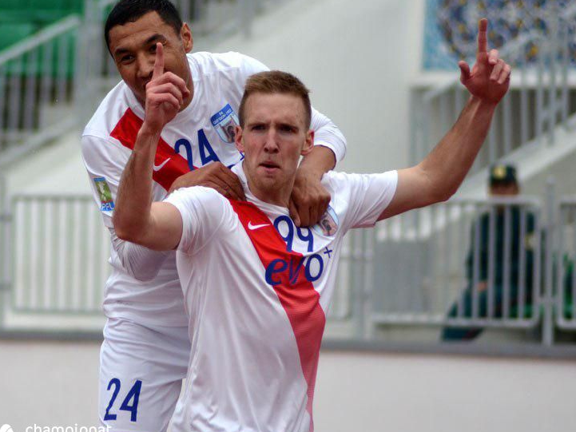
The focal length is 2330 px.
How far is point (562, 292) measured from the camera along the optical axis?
15.0 meters

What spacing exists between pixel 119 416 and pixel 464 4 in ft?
43.8

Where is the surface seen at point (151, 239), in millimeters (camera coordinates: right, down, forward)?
(-370, 63, 6300)

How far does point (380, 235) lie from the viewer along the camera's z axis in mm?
16439

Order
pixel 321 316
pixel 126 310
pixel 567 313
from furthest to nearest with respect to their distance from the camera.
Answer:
pixel 567 313, pixel 126 310, pixel 321 316

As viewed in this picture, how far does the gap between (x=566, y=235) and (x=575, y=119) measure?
4162 millimetres

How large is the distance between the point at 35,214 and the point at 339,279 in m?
2.25

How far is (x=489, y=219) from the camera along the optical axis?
15.5m

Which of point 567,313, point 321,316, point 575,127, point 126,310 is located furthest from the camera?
point 575,127

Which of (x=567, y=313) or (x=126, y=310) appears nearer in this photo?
(x=126, y=310)

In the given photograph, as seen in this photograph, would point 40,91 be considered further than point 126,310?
Yes

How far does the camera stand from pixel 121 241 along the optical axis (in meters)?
7.64

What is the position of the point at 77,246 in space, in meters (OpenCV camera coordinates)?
(-1.49, 0.21, 16.46)

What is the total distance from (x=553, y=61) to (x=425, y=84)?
2975mm

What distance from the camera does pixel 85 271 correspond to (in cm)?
1648

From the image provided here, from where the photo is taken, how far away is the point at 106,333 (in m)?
8.58

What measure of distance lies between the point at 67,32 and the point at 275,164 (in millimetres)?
15354

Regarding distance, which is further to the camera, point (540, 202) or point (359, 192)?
point (540, 202)

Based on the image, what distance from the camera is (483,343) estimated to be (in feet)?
47.8

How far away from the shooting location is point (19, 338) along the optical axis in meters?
15.5

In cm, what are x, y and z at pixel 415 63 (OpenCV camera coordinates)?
(122, -146, 2219)

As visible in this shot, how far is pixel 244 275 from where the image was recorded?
6.88 metres

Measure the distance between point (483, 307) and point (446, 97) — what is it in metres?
4.93
